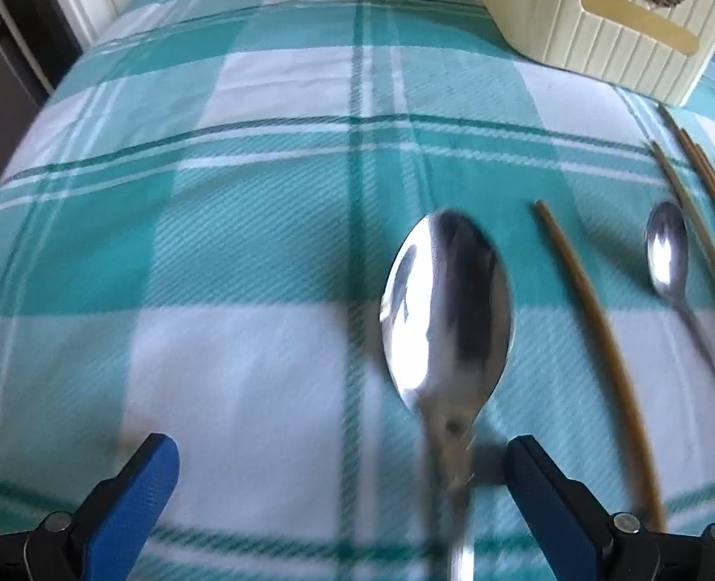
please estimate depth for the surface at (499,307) Approx. 11.6 cm.
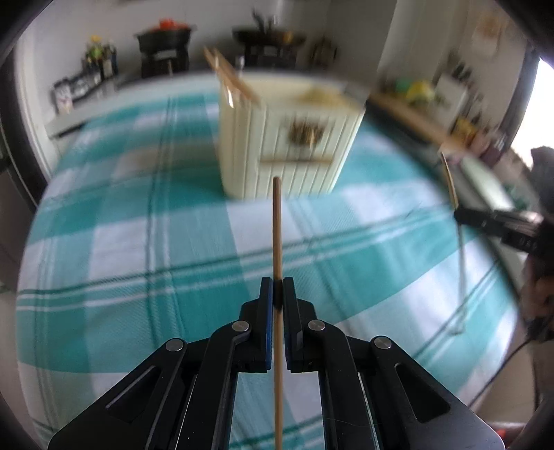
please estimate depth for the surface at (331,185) Approx. 29.7 cm.
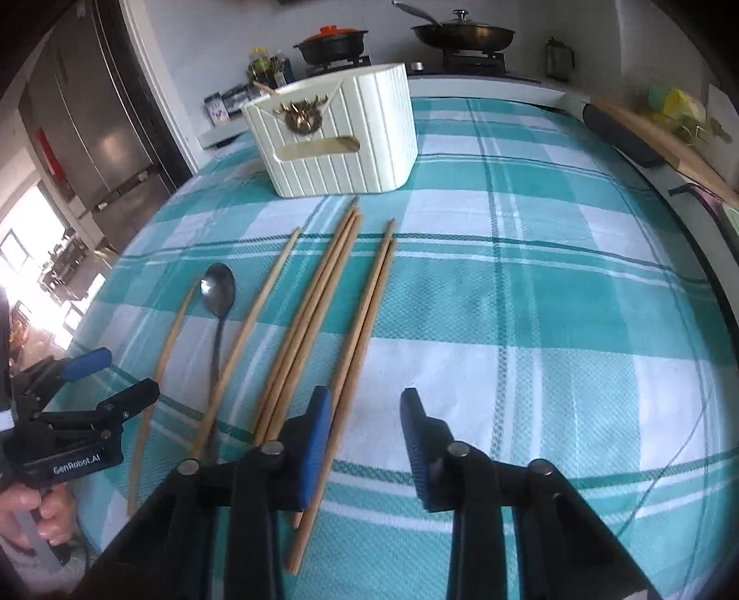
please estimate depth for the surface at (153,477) Approx. 13.6 cm.
